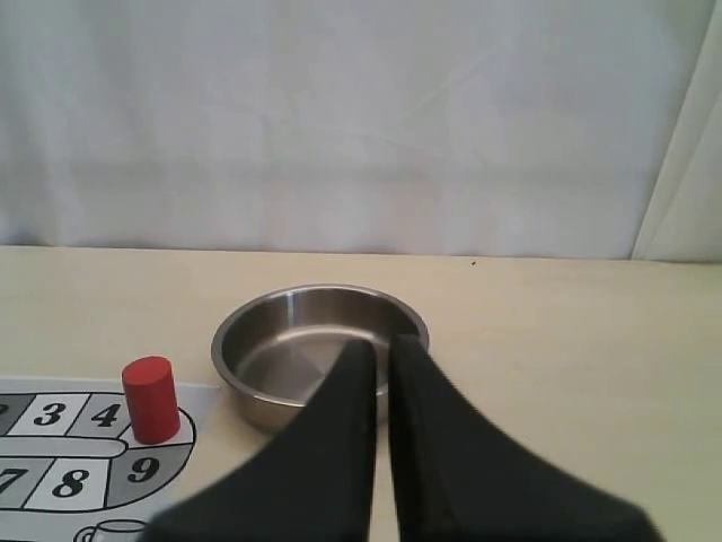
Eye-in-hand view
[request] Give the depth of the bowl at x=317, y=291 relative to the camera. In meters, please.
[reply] The bowl at x=317, y=291 sits about 0.545 meters away.
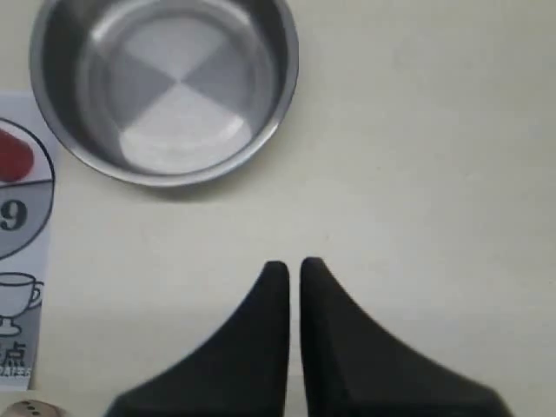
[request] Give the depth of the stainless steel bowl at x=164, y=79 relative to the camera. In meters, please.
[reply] The stainless steel bowl at x=164, y=79 sits about 0.337 meters away.
